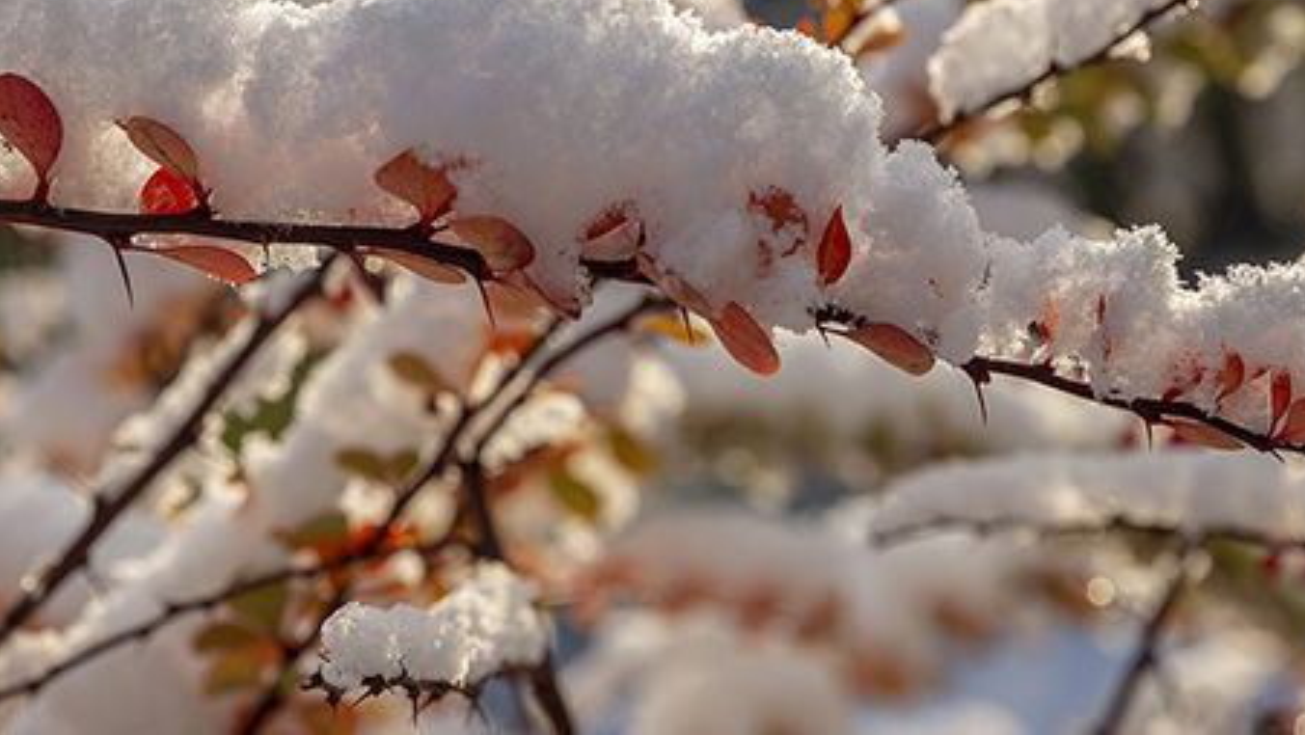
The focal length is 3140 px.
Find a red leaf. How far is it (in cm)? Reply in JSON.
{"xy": [24, 122], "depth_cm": 40.8}
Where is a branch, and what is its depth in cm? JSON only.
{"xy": [128, 487], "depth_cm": 57.8}
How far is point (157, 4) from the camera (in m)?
0.42
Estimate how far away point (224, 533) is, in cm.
60.8
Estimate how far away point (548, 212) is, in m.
0.41
